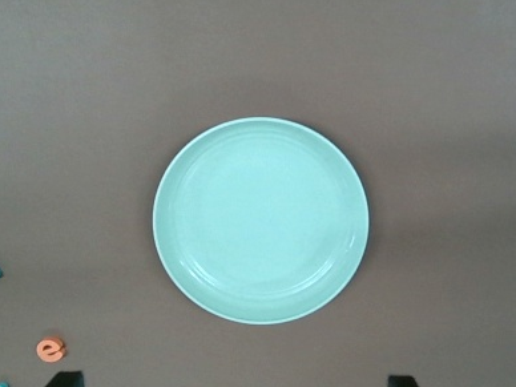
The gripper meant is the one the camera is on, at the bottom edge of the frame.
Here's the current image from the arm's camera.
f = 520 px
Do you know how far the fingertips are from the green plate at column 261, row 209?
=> approx 33.1 centimeters
